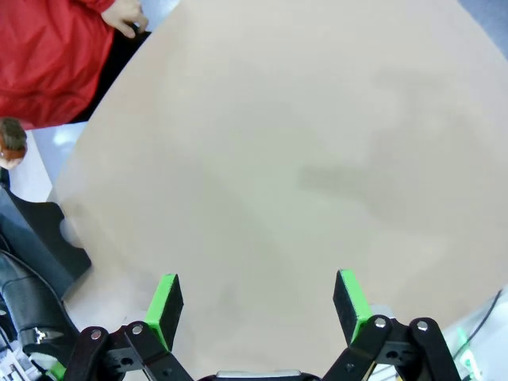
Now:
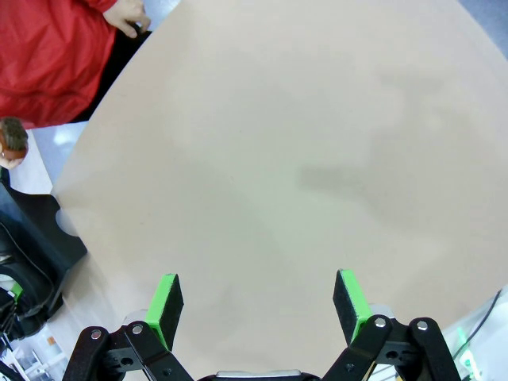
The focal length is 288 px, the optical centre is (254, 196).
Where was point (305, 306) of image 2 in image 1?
[304, 307]
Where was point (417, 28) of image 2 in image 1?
[416, 28]
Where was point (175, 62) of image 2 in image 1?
[174, 62]
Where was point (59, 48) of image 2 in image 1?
[57, 48]
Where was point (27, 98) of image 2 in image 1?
[26, 98]
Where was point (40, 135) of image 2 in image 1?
[39, 135]
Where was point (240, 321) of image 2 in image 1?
[239, 321]
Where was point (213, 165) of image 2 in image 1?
[212, 165]
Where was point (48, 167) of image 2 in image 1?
[48, 167]
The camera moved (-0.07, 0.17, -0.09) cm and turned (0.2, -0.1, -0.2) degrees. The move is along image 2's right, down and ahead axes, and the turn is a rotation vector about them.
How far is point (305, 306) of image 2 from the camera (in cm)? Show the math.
In image 1: (304, 307)
Lens distortion: too large to triangulate
Depth by eye ≈ 36.2 cm
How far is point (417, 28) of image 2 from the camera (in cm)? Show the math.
In image 1: (416, 28)
Lens distortion: too large to triangulate
Depth by eye ≈ 25.7 cm
